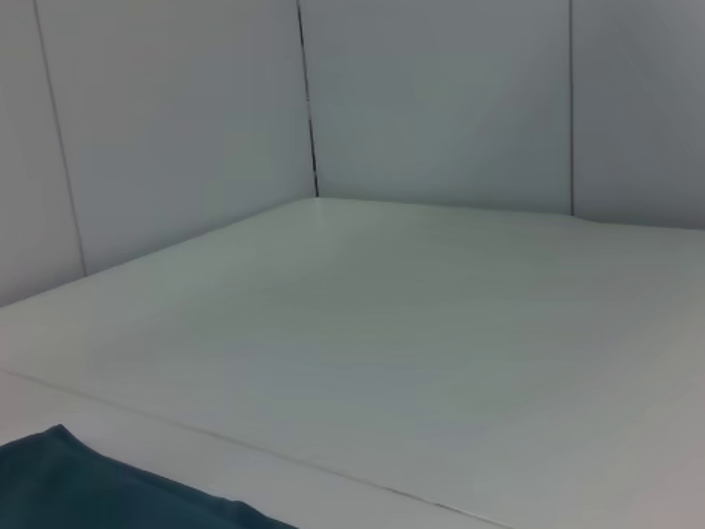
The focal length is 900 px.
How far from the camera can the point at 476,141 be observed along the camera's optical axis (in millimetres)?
1094

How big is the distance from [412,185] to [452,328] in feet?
1.467

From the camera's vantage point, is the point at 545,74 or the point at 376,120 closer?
the point at 545,74

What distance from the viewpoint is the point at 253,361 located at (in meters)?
0.729

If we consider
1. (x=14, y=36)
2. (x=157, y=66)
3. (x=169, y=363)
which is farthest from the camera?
(x=157, y=66)

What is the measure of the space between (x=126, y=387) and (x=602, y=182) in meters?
0.578

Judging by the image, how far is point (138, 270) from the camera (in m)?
1.028

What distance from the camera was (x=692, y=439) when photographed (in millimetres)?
548

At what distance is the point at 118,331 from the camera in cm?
83.3

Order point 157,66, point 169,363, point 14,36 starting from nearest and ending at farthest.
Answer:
1. point 169,363
2. point 14,36
3. point 157,66

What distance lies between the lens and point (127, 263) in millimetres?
1061

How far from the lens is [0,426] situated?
0.662 meters

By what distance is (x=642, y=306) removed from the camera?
0.767 meters

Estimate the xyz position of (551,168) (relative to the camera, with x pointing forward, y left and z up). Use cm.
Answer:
(104.7, -22.8, 11.0)

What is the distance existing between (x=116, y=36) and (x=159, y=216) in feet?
0.712

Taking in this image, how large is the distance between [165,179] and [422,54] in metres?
0.346

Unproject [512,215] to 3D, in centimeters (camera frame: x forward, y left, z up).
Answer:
(109.6, -19.2, 5.9)

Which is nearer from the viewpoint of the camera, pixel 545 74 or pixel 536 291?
pixel 536 291

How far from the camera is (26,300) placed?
0.956 metres

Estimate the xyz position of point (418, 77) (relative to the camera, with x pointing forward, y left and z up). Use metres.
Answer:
(1.113, -0.081, 0.230)

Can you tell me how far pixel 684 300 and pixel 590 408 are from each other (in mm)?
226

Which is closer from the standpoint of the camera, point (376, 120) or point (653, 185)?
point (653, 185)

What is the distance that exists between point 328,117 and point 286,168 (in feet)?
0.296
